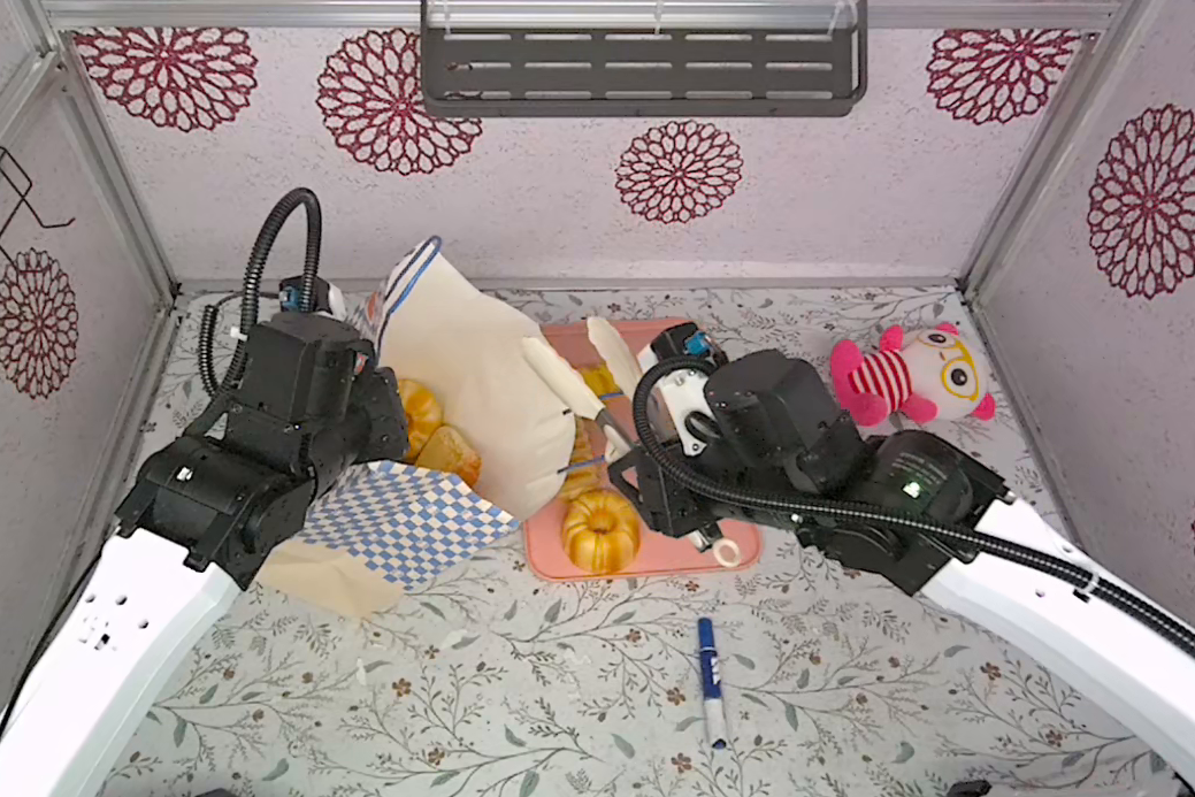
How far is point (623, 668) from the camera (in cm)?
88.8
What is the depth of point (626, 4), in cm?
93.6
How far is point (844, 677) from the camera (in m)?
0.881
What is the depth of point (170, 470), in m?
0.484
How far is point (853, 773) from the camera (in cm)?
82.2
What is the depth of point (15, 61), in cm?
93.8
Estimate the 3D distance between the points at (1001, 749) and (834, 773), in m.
0.169
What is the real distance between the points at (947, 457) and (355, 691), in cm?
63.3
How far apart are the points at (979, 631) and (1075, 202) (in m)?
0.545
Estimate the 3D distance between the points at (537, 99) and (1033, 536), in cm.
67.1
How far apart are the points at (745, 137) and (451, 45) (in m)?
0.400
